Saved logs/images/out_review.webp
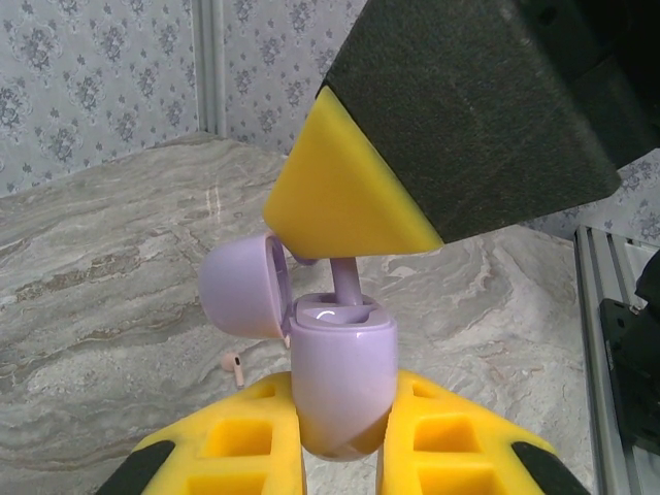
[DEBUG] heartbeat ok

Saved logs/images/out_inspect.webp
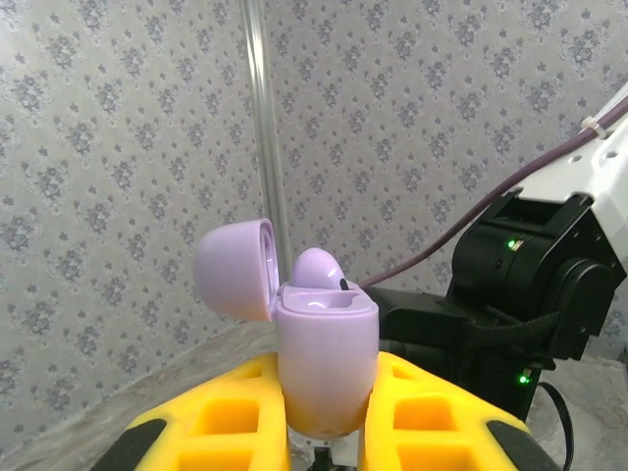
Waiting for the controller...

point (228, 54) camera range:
865 mm.
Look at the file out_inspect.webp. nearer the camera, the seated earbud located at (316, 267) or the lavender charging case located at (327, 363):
The lavender charging case.
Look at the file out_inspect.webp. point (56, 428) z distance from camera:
572 mm.
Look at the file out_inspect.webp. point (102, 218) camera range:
647 mm.
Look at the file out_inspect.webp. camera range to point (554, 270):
206 mm.
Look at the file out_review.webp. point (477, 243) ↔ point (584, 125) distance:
522 mm.
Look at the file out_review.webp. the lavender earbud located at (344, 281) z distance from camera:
90 mm.
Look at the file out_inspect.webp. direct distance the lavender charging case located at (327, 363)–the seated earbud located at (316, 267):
30 mm.
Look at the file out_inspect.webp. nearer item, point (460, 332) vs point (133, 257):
Point (460, 332).
